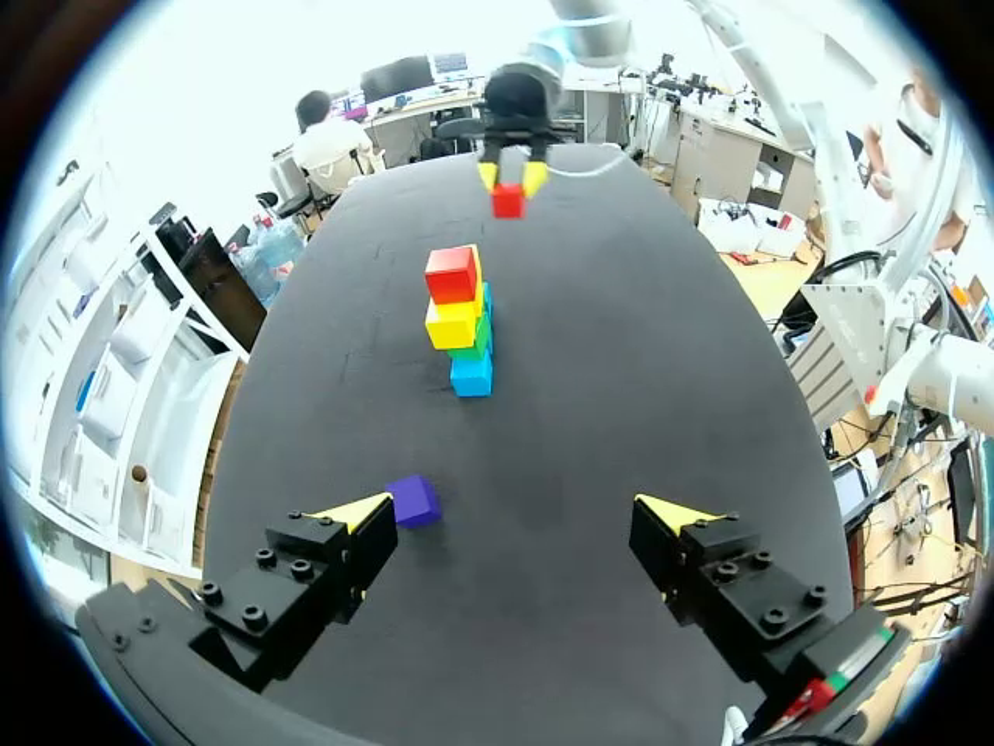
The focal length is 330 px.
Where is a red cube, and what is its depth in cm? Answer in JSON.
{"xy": [451, 272], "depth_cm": 20.7}
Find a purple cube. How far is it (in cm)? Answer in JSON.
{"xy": [415, 501], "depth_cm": 21.3}
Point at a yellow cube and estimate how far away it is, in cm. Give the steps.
Pixel: (451, 322)
Edges: (426, 318), (477, 318)
Size in pixels = 477 - 426 = 51 px
Actual size ≈ 3.7 cm
Distance from the camera = focal length × actual size / size in pixels = 330 × 3.7 / 51 = 23.9 cm
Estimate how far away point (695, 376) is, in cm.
28.2
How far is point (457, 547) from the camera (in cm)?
22.0
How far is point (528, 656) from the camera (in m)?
0.17
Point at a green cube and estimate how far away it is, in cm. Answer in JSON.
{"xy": [468, 353], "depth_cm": 26.3}
